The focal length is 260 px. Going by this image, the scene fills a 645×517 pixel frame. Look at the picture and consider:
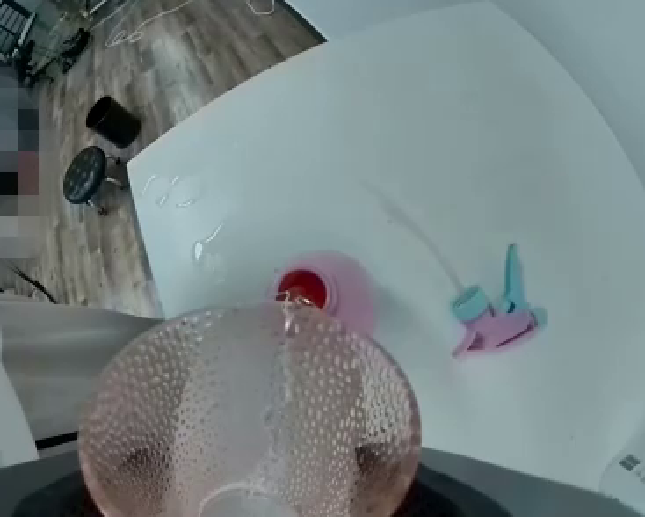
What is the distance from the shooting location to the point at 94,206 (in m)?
1.22

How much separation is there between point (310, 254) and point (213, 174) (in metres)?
0.15

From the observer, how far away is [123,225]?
1.24 m

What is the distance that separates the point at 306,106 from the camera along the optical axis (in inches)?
12.17

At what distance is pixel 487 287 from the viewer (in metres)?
0.24

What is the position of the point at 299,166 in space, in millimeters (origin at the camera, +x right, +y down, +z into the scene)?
(-22, -101, 293)

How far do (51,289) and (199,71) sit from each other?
1.75 m

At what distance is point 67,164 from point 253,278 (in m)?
2.31

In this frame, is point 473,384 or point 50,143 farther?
point 50,143

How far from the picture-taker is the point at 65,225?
1.33 meters

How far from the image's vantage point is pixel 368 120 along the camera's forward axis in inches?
11.63

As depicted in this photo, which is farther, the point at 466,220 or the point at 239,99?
the point at 239,99

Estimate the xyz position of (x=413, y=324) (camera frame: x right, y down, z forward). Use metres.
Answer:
(0.086, 0.058, 0.245)

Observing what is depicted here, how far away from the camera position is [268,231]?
0.28 m

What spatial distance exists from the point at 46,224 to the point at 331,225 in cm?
233.5

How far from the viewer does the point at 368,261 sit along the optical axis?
0.861ft

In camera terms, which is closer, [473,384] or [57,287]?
[473,384]

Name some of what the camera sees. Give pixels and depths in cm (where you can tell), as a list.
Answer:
- pink dimpled glass cup [250,435]
- white table [438,131]: 28.3 cm
- small pink container [318,289]: 11.3 cm
